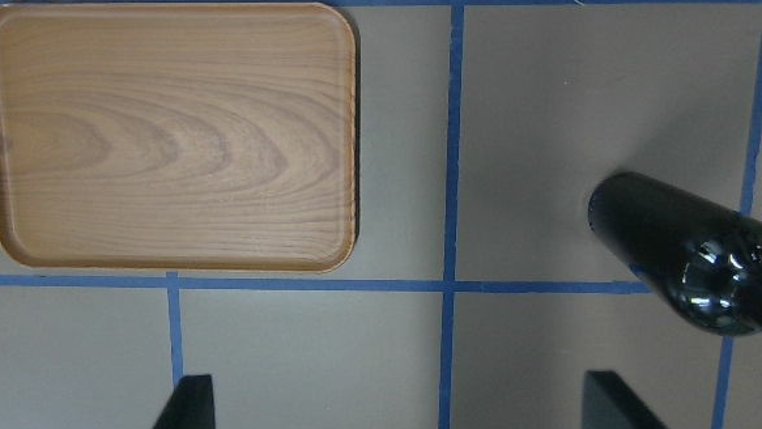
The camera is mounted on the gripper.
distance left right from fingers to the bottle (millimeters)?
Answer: Should be 191 mm right.
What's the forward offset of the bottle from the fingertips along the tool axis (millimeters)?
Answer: 195 mm more.
